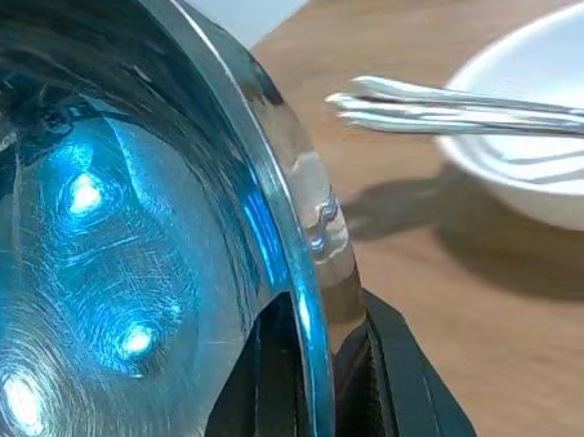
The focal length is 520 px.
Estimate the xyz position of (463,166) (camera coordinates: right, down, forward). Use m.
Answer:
(0.072, -0.022, 0.226)

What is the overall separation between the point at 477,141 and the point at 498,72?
38 mm

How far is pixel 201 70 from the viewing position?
71mm

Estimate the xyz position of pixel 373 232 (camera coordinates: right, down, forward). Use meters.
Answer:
(0.043, 0.008, 0.280)

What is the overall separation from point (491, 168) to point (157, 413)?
17.7cm

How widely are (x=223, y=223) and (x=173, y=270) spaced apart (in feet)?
0.07

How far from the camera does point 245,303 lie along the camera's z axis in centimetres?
10.8

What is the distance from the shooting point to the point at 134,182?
123 millimetres

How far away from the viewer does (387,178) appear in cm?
30.7

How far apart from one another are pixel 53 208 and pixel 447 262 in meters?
0.18

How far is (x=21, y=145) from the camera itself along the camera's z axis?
0.14m

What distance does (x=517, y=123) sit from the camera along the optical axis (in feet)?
0.79

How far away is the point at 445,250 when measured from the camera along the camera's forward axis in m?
0.25

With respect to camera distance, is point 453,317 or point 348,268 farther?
point 453,317

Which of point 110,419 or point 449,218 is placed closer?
point 110,419

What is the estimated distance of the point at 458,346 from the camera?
0.21 m

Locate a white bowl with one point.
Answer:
[565, 71]

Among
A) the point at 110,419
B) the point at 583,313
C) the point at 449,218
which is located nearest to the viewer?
the point at 110,419
